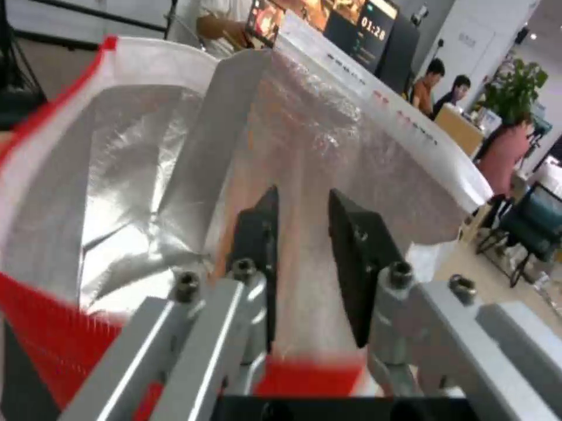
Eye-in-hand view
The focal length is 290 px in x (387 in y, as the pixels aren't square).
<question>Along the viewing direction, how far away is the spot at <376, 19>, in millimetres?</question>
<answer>Approx. 1287 millimetres</answer>
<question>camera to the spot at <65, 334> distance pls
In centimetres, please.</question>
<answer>Approx. 13.3 centimetres</answer>
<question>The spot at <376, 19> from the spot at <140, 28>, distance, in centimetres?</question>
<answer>Approx. 235.3 centimetres</answer>
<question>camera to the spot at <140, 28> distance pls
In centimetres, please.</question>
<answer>Approx. 269.3 centimetres</answer>
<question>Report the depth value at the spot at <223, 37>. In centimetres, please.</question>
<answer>Approx. 152.9 centimetres</answer>
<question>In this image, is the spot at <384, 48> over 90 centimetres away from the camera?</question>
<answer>Yes</answer>
